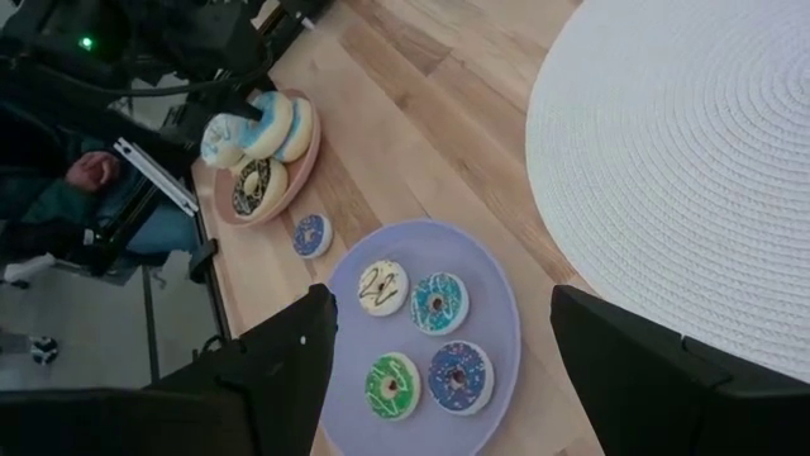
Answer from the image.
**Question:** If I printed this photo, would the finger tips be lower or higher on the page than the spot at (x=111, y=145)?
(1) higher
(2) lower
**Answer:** 2

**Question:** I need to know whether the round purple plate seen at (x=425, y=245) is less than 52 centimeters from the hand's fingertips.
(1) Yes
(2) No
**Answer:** 1

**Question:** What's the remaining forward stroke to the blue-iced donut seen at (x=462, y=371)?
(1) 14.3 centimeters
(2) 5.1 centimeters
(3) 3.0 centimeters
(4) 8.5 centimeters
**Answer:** 1

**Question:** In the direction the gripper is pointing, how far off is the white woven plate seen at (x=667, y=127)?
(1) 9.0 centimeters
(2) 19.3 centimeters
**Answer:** 2

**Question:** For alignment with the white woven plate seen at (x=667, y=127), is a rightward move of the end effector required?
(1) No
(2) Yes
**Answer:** 2

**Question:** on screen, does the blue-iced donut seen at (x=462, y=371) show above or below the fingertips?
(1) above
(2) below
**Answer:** 2

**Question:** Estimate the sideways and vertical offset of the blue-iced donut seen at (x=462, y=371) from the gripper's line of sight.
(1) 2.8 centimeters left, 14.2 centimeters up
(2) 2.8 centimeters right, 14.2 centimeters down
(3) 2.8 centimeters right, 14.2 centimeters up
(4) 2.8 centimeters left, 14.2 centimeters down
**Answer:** 2

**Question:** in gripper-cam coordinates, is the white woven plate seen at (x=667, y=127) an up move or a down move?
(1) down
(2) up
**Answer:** 2

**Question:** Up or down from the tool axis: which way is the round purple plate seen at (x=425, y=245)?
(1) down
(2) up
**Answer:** 1

